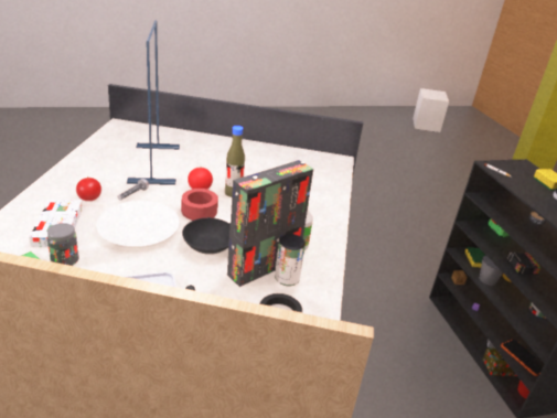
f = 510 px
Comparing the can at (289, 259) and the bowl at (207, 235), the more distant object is the bowl.
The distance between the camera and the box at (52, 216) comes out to 1.4 m.
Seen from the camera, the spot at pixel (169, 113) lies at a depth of 2.0 m.
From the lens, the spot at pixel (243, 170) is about 1.6 m away.
